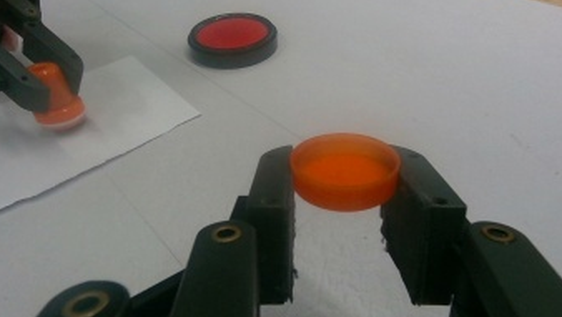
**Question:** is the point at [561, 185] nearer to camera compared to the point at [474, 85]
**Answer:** Yes.

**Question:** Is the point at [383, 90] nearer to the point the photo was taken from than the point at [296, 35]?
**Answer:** Yes.

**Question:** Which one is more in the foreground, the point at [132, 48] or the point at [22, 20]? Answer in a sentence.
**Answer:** The point at [22, 20] is the nearer one.

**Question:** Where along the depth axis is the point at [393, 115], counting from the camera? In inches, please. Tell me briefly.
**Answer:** Approximately 8.6 in.

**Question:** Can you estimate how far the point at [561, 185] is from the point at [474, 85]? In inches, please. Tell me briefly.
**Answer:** Looks like 3.6 in.

